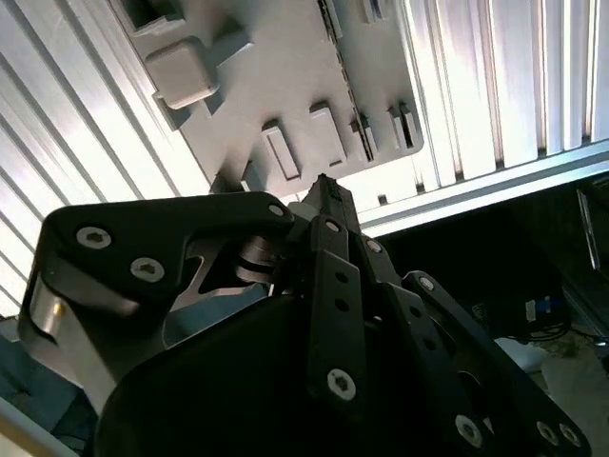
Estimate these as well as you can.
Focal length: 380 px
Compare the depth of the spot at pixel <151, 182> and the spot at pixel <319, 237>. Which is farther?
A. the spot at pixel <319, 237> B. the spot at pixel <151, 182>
B

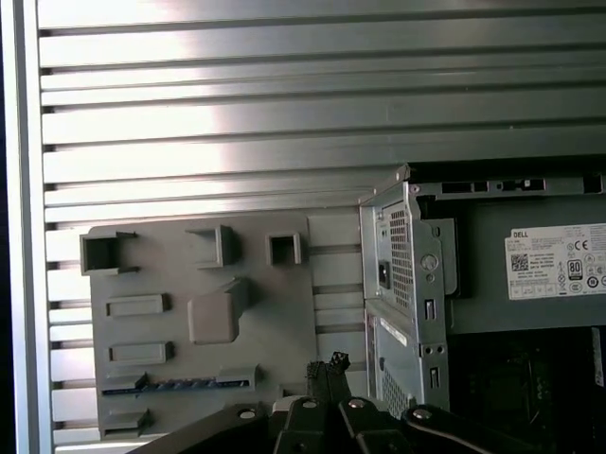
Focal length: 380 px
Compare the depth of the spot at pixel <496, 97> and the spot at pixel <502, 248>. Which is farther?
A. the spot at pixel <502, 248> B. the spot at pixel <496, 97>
B

